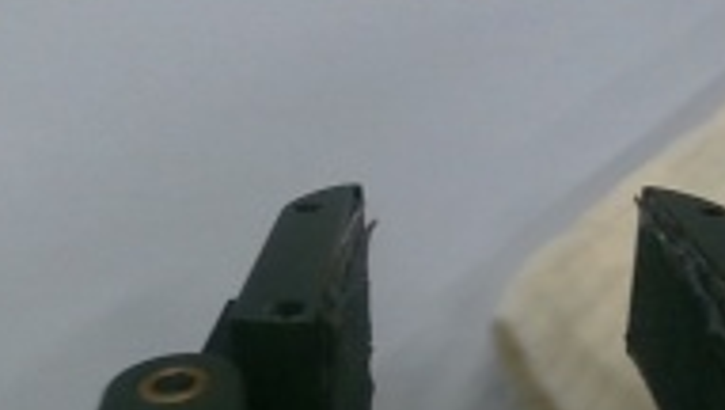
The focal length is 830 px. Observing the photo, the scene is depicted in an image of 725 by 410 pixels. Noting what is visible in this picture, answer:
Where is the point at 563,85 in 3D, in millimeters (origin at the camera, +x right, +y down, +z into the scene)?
(41, -24, 166)

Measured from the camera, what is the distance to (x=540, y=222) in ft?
0.482

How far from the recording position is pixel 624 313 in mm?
129

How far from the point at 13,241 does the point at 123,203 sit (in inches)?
0.74

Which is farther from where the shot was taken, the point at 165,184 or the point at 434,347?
the point at 165,184

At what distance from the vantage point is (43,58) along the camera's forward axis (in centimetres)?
17.2

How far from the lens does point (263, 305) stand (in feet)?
0.267

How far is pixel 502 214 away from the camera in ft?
0.486

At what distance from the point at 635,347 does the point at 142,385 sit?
0.209 ft

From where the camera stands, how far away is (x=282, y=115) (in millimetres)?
163

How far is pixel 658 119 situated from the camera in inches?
6.31

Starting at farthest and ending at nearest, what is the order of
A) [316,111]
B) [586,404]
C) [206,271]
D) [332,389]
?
[316,111] > [206,271] > [586,404] > [332,389]

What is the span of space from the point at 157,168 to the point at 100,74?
27 mm

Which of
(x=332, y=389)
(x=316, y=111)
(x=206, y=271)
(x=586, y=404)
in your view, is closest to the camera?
(x=332, y=389)

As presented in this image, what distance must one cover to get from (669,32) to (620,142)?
34 mm

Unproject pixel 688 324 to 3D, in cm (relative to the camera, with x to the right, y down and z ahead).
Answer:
(3.6, 1.3, 8.7)

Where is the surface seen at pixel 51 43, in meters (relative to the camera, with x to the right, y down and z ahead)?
(-0.061, -0.032, 0.174)

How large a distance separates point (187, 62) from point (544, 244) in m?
0.080

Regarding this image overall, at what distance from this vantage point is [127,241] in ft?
0.481

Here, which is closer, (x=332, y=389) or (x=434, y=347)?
(x=332, y=389)

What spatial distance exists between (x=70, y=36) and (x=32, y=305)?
0.203 ft

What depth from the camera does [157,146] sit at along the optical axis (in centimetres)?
15.9

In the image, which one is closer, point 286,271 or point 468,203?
point 286,271
